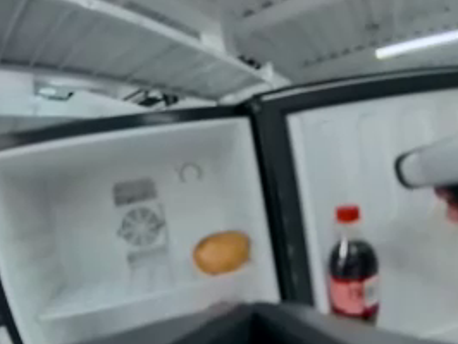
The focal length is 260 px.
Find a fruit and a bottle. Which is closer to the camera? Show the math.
Fruit: pixel (222, 250), depth: about 39.0 cm
Bottle: pixel (352, 270), depth: about 27.7 cm
Compare the depths: 27.7 < 39.0
Answer: bottle
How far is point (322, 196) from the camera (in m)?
0.333
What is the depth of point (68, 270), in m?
0.434
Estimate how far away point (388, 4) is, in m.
2.514
